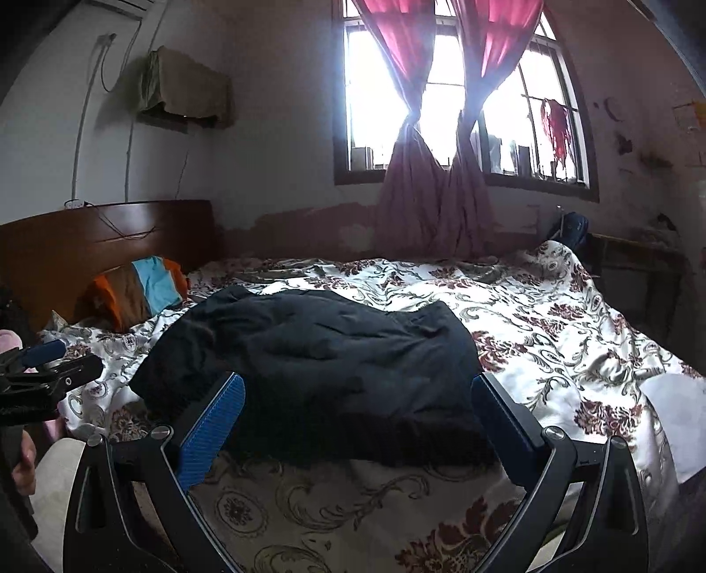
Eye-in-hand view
* **the point at x=450, y=214 depth estimate:** 1.38 m
* **camera range gap the point at x=416, y=145 over the garment at pixel x=318, y=353:** 0.99 m
